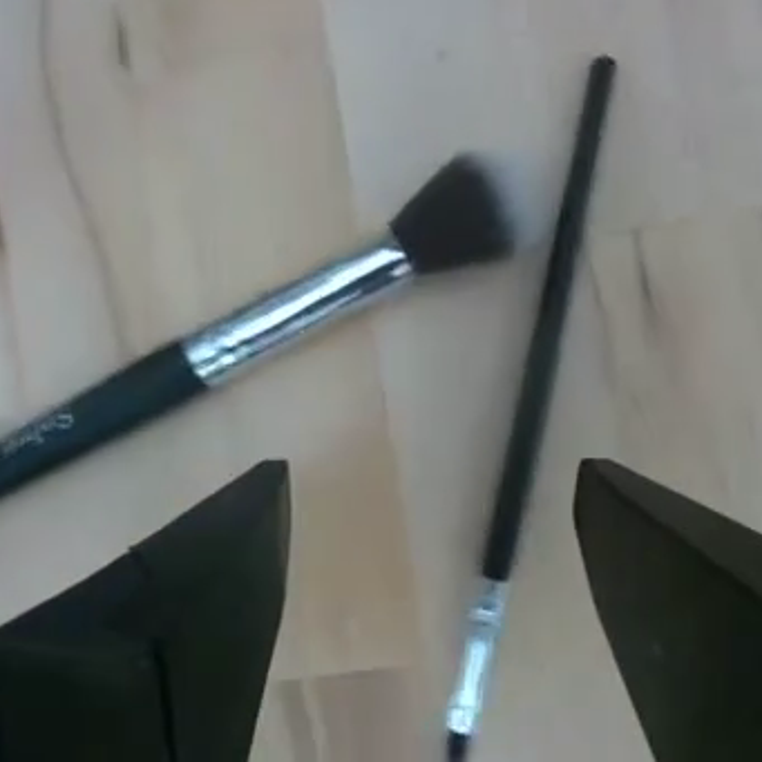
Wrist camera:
**Which half of the photo would a careless crop have to discard to lose the thin dark brush @ column 541, row 340, right or left?**
right

**Suppose the thin dark brush @ column 541, row 340 gets carried past the silver ferrule @ column 220, row 349 to its far side. Would it go right or left across the image?**
left

**Taking x to grow rightward, would the offset dx = x_object - x_centre for the silver ferrule @ column 220, row 349 be negative or positive?**
negative

